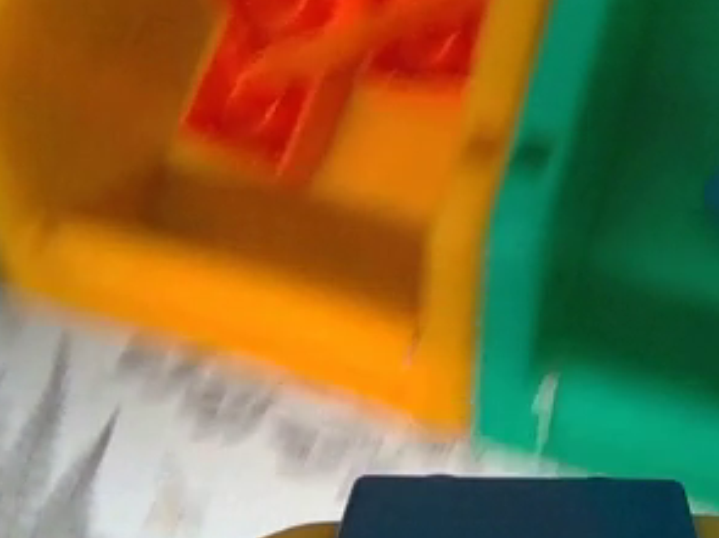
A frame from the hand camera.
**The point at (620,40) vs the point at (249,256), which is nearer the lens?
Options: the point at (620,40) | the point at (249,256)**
the point at (620,40)

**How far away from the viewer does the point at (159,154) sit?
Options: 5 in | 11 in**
11 in

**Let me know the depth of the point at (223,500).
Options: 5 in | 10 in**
10 in

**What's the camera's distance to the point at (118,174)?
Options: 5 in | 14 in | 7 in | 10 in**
10 in

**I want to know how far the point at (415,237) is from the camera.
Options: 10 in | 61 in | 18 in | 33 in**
10 in

